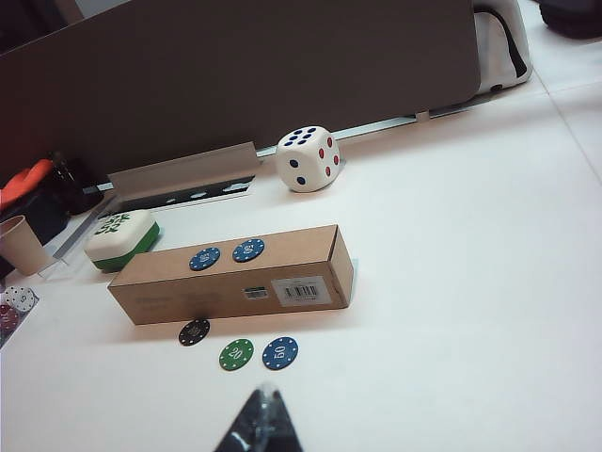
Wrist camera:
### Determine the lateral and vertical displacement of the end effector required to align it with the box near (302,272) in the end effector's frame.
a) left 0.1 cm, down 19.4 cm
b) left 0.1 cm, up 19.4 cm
a

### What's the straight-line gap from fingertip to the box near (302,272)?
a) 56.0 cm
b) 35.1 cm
b

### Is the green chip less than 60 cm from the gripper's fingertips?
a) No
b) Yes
b

